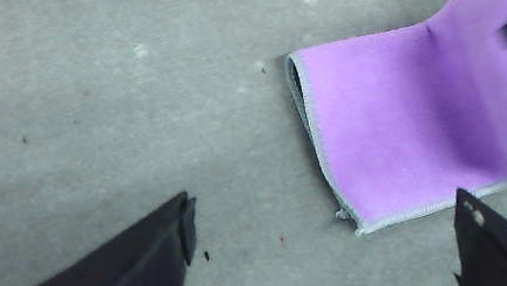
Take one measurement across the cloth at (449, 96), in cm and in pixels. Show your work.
Physical span: about 12.4 cm
Edge pixels: (417, 25), (492, 190)
Apparent span = sqrt((492 - 417)^2 + (190 - 25)^2) = 181 px
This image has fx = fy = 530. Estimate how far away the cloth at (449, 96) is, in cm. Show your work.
Depth = focal length * physical span / apparent span = 530 * 12.4 / 181 = 36.3 cm
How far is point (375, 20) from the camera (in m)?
0.40
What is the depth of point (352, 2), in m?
0.40
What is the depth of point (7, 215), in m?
0.29
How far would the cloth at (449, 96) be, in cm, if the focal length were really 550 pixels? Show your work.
Depth = focal length * physical span / apparent span = 550 * 12.4 / 181 = 37.7 cm
